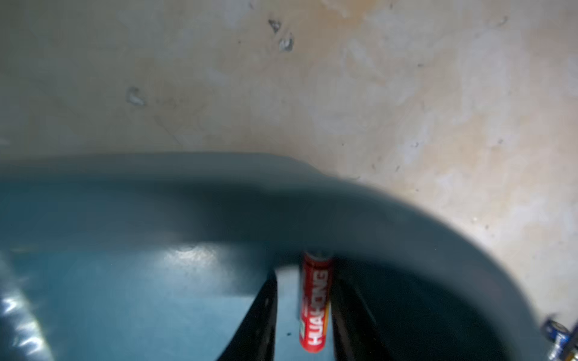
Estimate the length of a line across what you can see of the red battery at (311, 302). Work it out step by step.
True size: about 1.2 cm
Endpoints: (300, 302), (329, 304)
Size in the image = sqrt((329 - 300)^2 + (304 - 302)^2) = 29 px
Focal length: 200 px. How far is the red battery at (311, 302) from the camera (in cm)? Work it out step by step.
Depth = focal length * true size / size in the image = 200 * 1.2 / 29 = 8.3 cm
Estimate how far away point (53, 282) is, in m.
0.077
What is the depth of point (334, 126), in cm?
8.1
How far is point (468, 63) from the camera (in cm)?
8.2
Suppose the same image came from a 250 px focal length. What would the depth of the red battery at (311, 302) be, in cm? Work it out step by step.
Depth = focal length * true size / size in the image = 250 * 1.2 / 29 = 10.3 cm
